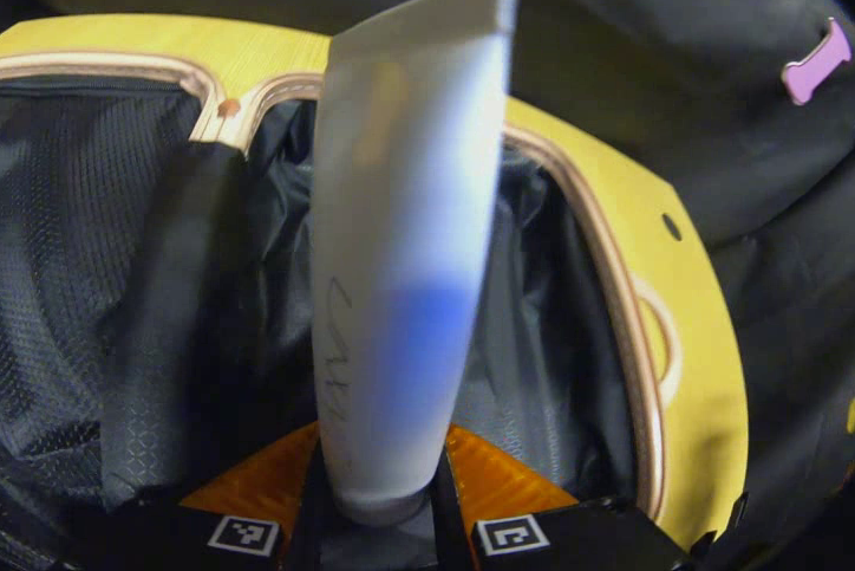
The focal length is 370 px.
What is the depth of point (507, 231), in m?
0.244
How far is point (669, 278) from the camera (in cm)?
38.7
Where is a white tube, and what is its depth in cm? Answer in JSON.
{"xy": [418, 64], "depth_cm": 4.6}
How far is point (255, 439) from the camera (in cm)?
12.4
